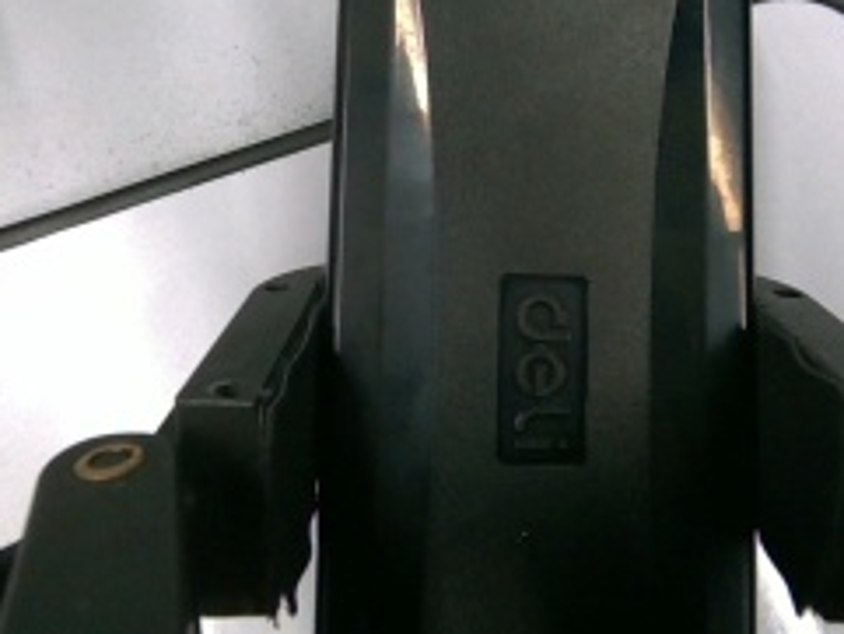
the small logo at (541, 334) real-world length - 1.8 centimetres
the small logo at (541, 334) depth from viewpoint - 7.7 centimetres
